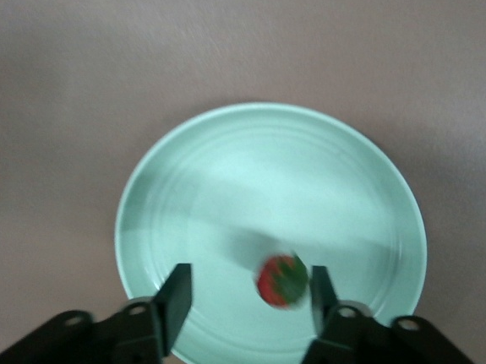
Nearest to the fingers out of the strawberry at x=281, y=280 and the plate at x=168, y=182?
Answer: the strawberry
